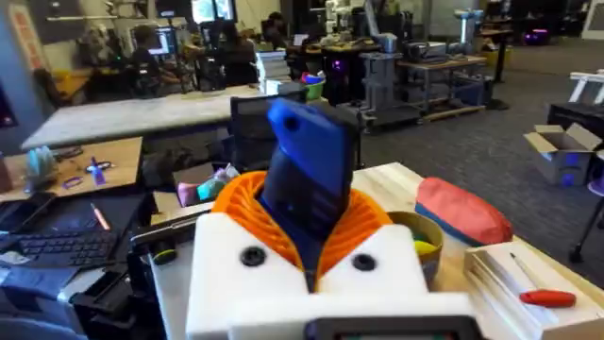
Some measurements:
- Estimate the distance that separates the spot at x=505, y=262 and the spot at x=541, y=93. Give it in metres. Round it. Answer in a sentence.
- The spot at x=505, y=262 and the spot at x=541, y=93 are 6.12 metres apart.
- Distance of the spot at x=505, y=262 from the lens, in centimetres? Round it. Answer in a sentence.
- Seen from the camera, the spot at x=505, y=262 lies at a depth of 61 centimetres.
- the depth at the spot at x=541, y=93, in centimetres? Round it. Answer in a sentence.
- The range from the camera to the spot at x=541, y=93 is 551 centimetres.
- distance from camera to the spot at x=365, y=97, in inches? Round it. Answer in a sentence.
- The distance between the lens and the spot at x=365, y=97 is 186 inches.
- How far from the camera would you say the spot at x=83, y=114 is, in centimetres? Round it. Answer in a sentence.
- The spot at x=83, y=114 appears at a camera distance of 237 centimetres.
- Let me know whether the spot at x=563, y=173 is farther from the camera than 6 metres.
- no
